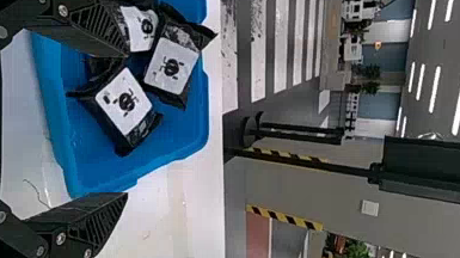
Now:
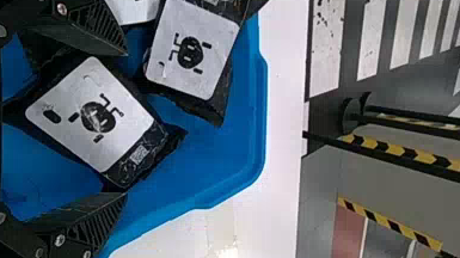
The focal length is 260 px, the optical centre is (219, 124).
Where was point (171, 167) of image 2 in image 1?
[152, 142]
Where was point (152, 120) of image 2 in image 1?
[151, 105]
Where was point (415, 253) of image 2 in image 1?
[309, 246]
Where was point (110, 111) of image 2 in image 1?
[133, 99]
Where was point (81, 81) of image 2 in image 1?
[122, 81]
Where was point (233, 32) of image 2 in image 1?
[195, 58]
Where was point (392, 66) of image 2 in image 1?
[275, 91]
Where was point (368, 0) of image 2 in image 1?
[253, 39]
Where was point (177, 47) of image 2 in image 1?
[164, 64]
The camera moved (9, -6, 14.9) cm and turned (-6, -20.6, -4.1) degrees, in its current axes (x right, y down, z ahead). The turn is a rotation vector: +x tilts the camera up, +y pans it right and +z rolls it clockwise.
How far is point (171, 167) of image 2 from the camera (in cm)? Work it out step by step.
In image 1: (152, 142)
Lens distortion: small
With the camera's turn undone = (152, 142) rotated by (6, 20.6, 4.1) degrees = (247, 113)
Parallax in x = 247 - 171 = 76 px
Pixels from centre = 247 - 219 = 28 px
Depth = (focal length × move right - pixels from centre × move ahead) / parallax = (260 × 9 - 28 × 14.9) / 76 = (2340 - 417.2) / 76 = 1922.8 / 76 = 25.3 cm
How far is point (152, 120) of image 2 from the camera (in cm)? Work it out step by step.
In image 1: (151, 105)
Lens distortion: small
With the camera's turn undone = (151, 105) rotated by (6, 20.6, 4.1) degrees = (248, 76)
Parallax in x = 248 - 152 = 96 px
Pixels from centre = 248 - 219 = 29 px
Depth = (focal length × move right - pixels from centre × move ahead) / parallax = (260 × 9 - 29 × 14.9) / 96 = (2340 - 432.1) / 96 = 1907.9 / 96 = 19.9 cm
